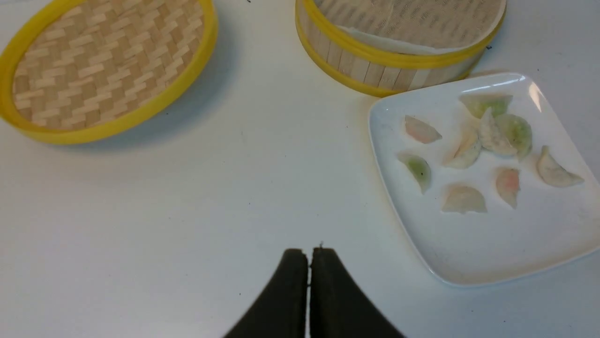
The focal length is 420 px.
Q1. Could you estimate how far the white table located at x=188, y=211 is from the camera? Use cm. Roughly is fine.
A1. That's 45 centimeters.

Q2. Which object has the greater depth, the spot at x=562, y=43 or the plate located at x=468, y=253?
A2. The spot at x=562, y=43 is further away.

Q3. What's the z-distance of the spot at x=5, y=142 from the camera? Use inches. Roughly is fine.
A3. Approximately 19 inches.

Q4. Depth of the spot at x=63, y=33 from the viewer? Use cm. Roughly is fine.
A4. Its depth is about 53 centimeters.

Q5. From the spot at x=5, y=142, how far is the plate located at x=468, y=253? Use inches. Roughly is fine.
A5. Straight line: 21 inches.

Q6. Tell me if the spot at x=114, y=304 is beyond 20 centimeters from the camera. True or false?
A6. true

